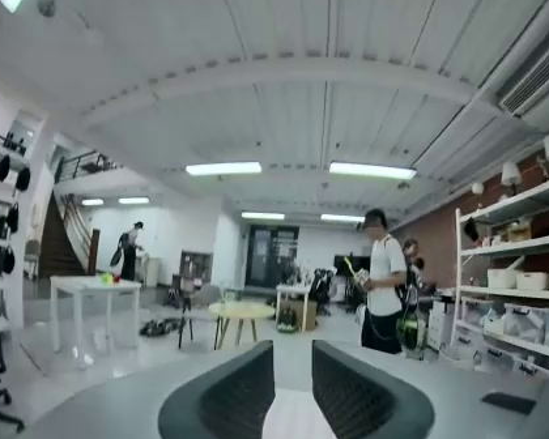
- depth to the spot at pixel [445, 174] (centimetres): 298.5
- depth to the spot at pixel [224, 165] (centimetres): 300.6
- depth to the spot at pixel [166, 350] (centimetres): 207.2
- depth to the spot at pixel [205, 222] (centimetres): 499.3
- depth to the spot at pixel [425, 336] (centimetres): 219.5
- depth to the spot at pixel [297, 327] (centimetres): 325.7
